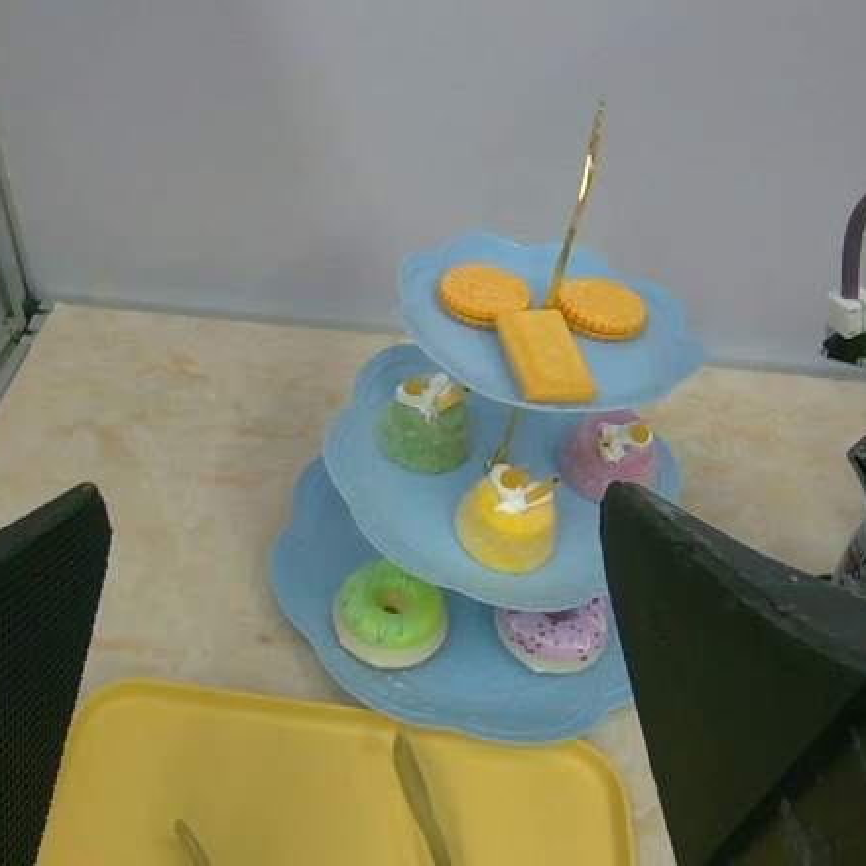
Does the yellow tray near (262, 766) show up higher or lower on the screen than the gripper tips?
lower
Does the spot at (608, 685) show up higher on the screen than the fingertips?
no
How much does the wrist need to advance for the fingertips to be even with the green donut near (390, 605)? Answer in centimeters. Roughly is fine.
15
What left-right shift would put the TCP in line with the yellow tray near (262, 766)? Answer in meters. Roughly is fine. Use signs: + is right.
-0.05
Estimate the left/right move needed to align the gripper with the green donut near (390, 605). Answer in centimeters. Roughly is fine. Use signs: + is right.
2
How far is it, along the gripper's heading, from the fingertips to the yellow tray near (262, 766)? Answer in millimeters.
62
